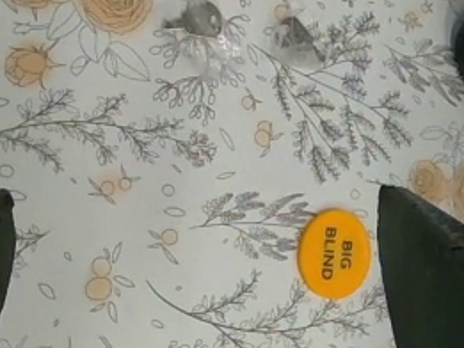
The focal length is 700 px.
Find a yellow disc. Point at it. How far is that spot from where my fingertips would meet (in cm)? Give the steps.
Where the fingertips would meet: at (193, 211), depth ≈ 14.9 cm
Yellow disc: at (336, 240), depth ≈ 38.5 cm
Ahead = object depth - fingertip depth = 38.5 - 14.9 = 23.6 cm
Right of the fingertips ≈ 7.6 cm
Down from the fingertips ≈ 4.8 cm
Straight-line distance = sqrt(ahead^2 + right^2 + down^2) = sqrt(23.6^2 + 7.6^2 + 4.8^2) = 25.3 cm
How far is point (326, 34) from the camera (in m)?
0.39
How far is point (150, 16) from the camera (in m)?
0.34
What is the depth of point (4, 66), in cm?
30.8
